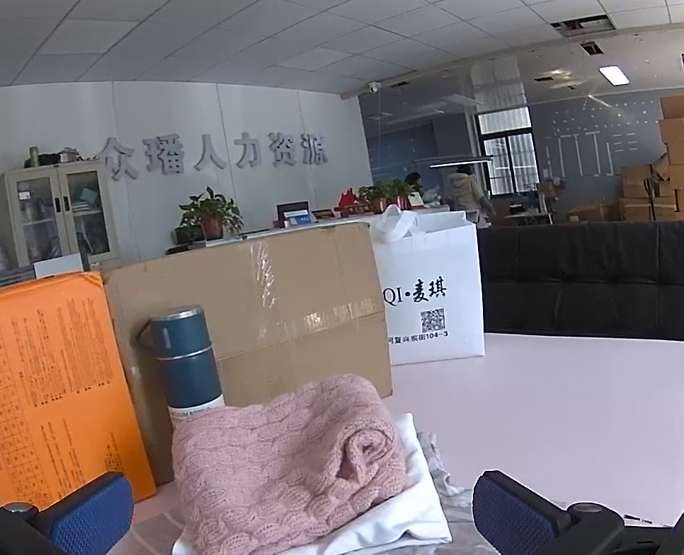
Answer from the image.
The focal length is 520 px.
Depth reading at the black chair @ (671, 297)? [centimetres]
153.4
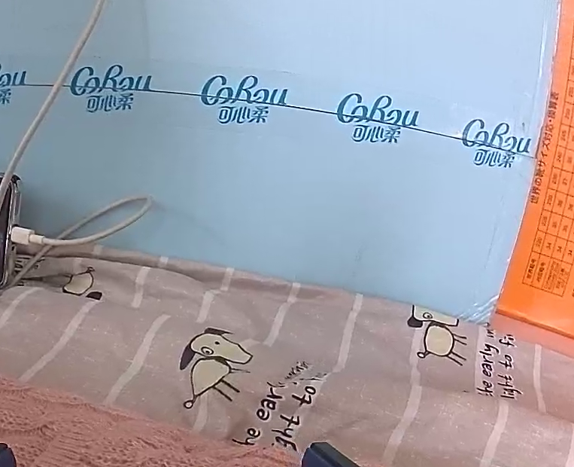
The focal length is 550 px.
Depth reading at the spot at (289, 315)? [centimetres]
36.9
